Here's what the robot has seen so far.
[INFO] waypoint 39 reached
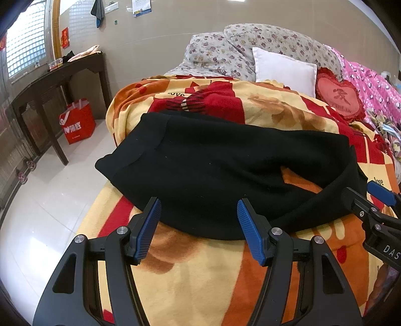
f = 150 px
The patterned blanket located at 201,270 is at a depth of 14cm.
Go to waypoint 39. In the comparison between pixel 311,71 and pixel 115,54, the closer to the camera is pixel 311,71.
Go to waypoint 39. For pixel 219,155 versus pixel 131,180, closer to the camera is pixel 131,180.
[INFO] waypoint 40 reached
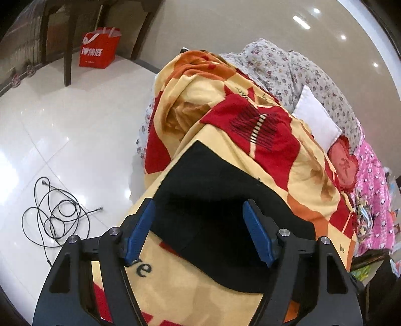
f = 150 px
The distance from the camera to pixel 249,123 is 31cm.
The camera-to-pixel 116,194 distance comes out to 61cm.
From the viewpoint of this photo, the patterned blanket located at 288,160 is 33cm away.
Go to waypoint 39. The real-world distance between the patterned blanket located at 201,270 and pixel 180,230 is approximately 6cm.
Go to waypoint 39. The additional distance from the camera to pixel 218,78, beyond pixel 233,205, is 43cm.
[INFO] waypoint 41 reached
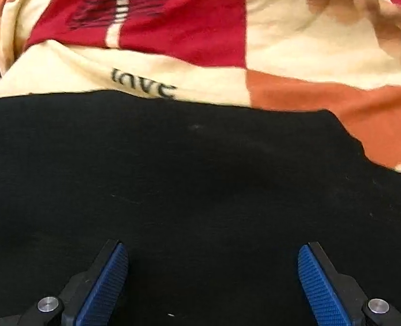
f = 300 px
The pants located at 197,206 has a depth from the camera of 14cm.
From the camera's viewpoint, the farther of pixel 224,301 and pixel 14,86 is pixel 14,86.
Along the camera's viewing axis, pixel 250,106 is 20cm out.
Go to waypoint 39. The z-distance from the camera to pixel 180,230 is 18cm.
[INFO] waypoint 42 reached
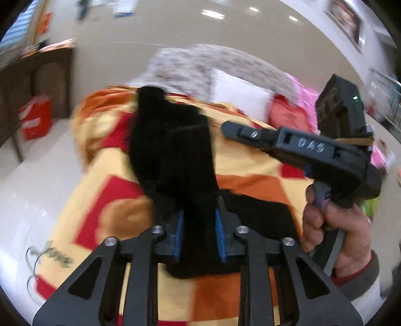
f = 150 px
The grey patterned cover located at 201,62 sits 84cm from the camera.
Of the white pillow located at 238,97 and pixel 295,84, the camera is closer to the white pillow located at 238,97.
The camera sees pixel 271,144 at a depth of 12cm.
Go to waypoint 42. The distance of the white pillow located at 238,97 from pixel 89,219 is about 88cm.
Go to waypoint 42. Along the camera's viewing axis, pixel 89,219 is 19cm out.
